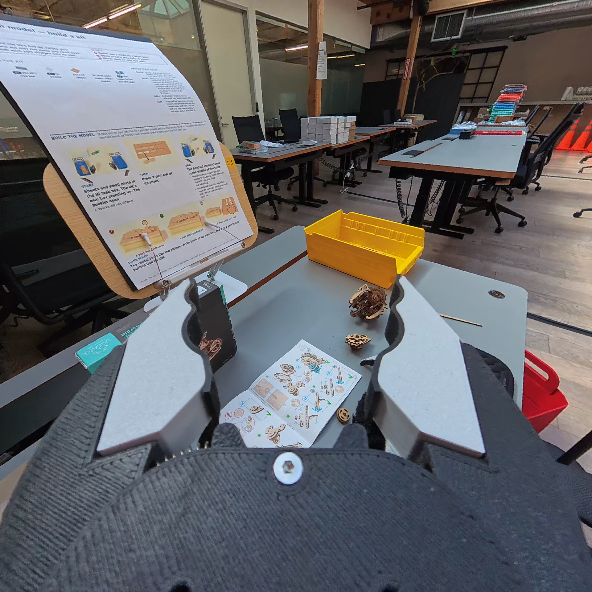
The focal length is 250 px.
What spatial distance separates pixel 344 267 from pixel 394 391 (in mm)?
663

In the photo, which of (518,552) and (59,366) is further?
(59,366)

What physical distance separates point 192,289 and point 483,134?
389.0 centimetres

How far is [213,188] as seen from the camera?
0.526m

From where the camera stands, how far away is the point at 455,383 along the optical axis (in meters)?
0.071

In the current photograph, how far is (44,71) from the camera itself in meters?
0.356

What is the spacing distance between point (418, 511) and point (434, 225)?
9.970 feet

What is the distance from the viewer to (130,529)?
43 mm

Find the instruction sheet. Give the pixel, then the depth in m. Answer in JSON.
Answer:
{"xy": [121, 150], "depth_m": 0.406}

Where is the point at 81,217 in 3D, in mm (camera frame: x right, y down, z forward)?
(-328, -120, 379)

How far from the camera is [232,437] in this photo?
5.9cm

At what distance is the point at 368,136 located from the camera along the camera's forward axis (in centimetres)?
365.7

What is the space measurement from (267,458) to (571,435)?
1.632m

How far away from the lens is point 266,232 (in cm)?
277.8

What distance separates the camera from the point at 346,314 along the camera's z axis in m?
0.586

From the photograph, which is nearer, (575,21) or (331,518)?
(331,518)

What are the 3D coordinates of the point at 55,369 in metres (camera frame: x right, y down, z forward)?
(-0.463, 0.142, 0.478)

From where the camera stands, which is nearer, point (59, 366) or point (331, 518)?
point (331, 518)
